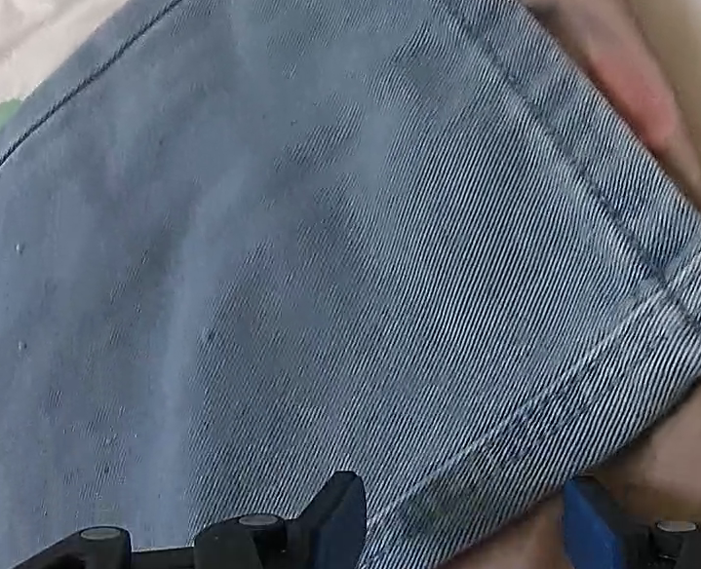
Seen from the camera, point (277, 380) lies at a depth of 0.191 m.
As far as I can tell, point (676, 426) is 0.145 m from the camera.
Out of point (636, 7) and point (2, 125), the one further from the camera is point (2, 125).
